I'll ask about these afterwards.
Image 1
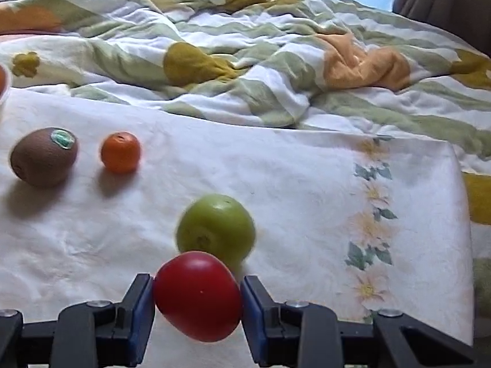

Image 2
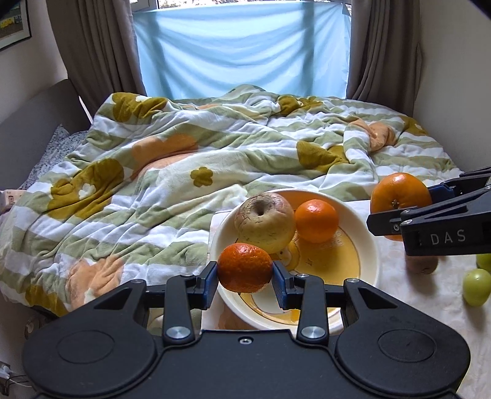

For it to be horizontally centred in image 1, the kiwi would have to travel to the right.
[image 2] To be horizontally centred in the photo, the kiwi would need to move left.
